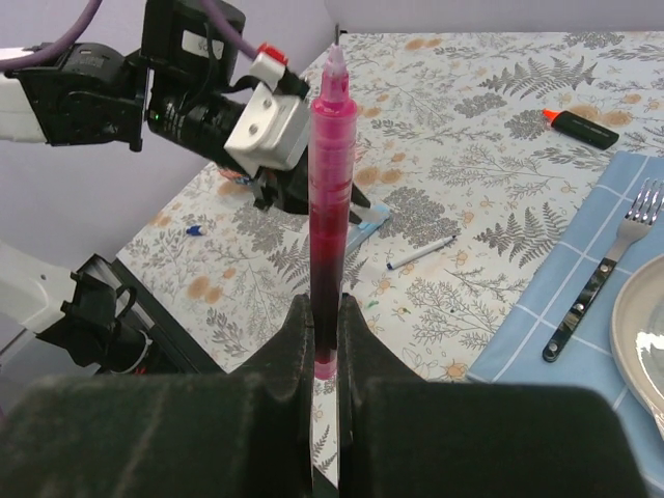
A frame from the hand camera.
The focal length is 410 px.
Depth of the orange-red cap at (550, 115) minus depth of the maroon-red pen at (327, 187)? Give it in m. 0.431 metres
Depth of point (187, 269) minus depth of the thin white pen at (420, 252)? Give it in m. 0.172 metres
Depth of the dark blue cap at (192, 233) minus depth of point (165, 454)? Give it in m. 0.670 metres
Depth of point (526, 338) minus depth of point (323, 226)? Give it in m. 0.275 metres
How far off is point (442, 376) from whoever took this picture? Give it in m. 0.391 metres
